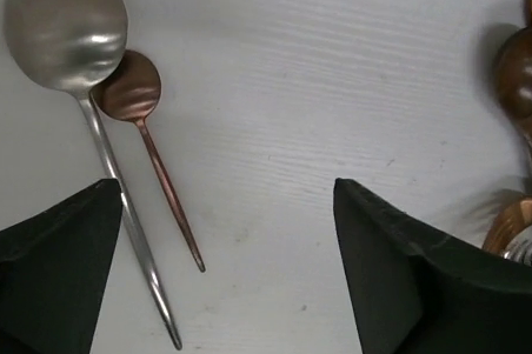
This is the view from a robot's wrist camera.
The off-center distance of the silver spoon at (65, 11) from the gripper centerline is 6 cm left.
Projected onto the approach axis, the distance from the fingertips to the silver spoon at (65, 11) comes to 7 cm.
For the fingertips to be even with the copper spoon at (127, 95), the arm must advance 6 cm.
